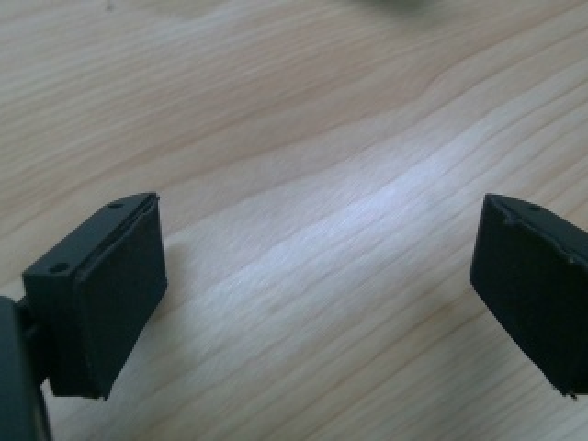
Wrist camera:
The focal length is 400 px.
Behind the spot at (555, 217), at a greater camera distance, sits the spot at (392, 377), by 21 millimeters.
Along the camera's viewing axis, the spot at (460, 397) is 100 millimeters out.
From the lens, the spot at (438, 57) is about 147 millimeters away.
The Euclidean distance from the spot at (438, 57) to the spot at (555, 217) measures 90 millimeters.
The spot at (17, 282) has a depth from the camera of 105 millimeters.
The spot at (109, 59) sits 137 millimeters from the camera.
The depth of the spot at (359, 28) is 151 millimeters.
